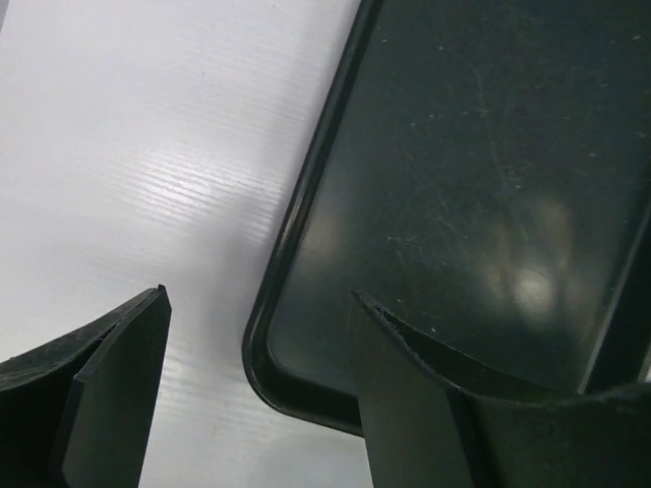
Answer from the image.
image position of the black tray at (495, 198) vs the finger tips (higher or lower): Higher.
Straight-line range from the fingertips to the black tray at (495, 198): 193 mm.
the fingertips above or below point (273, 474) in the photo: Above.
